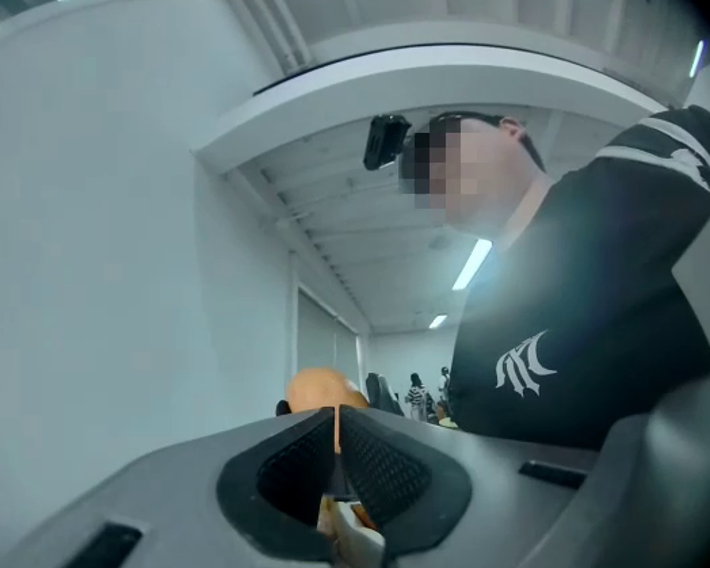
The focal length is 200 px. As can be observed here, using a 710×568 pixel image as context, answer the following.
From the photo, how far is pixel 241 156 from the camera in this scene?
0.903 metres

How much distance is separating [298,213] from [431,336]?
10.616ft

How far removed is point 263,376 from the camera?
1.207 metres

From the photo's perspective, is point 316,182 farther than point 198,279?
Yes

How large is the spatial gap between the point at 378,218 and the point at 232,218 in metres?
1.248

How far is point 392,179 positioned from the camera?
150.6 cm

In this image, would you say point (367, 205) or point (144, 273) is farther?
point (367, 205)

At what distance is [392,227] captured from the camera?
200.8cm

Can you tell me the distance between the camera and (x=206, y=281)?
0.905 meters

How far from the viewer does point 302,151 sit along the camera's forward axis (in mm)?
1186

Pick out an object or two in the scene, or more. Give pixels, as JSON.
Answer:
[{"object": "bun", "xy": [321, 391]}]

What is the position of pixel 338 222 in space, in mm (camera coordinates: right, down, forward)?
(-150, -569, 1872)

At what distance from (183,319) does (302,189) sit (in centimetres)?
121.6

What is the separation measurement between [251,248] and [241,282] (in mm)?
290

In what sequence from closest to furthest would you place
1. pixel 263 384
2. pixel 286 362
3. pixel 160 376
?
pixel 160 376, pixel 263 384, pixel 286 362

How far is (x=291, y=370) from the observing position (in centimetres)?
151.3

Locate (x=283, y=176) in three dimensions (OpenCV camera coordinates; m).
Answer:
(-0.487, -0.779, 1.334)

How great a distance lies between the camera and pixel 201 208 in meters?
0.930
